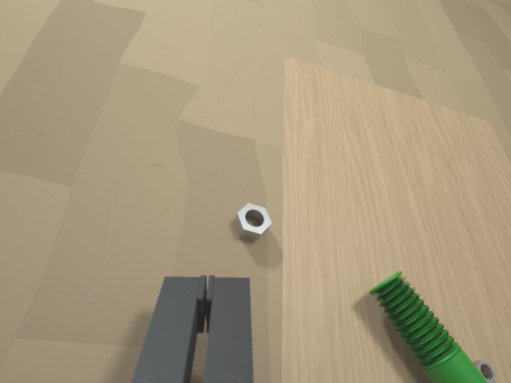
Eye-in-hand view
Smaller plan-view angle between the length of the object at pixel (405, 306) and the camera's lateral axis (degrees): 57°
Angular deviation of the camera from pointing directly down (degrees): 39°
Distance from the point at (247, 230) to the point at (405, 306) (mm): 81 mm
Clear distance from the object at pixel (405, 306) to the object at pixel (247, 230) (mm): 58 mm
